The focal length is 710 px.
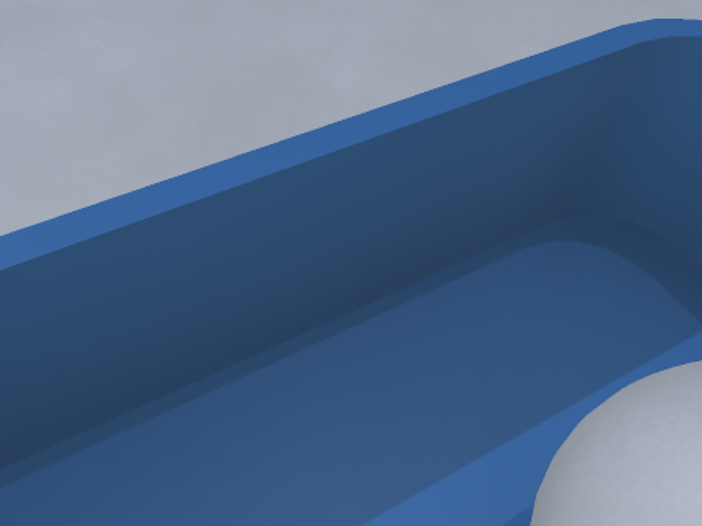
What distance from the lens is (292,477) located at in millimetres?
113

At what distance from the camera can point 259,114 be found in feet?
0.569

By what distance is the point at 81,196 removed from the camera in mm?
151

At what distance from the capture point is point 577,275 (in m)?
0.147

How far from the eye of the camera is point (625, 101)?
0.133 meters

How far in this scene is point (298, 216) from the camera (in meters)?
0.104

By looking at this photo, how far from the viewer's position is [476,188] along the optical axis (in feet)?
0.417

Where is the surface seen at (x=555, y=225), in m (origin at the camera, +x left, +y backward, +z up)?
(-0.044, -0.155, 0.008)

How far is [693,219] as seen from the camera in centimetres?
14.8

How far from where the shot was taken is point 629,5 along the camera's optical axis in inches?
8.67

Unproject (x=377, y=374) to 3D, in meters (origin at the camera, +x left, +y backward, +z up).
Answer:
(-0.005, -0.127, -0.020)

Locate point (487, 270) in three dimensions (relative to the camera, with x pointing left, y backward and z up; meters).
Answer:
(-0.028, -0.145, -0.002)
